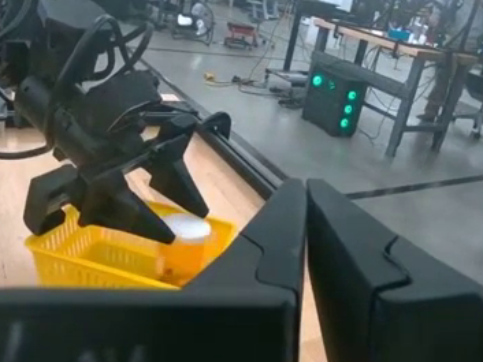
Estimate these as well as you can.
how far ahead of the gripper tips is the white cap at x=190, y=227 along its axis
Roughly is fine. Reply in plain English.
Around 24 centimetres to go.
how to center the jaws on the yellow basket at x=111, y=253? left or right, up or down, how much
Roughly is fine. Reply in plain English.
Move the gripper 15 centimetres left and 21 centimetres down.
Which way should you move, and how far in each direction, so you point directly at the white cap at x=190, y=227? Roughly is fine. Reply in plain English.
You'd go 7 centimetres left and 16 centimetres down.
I need the approach-axis distance from the fingertips to the yellow basket. Roughly is fine. Reply in plain English.
About 27 centimetres.
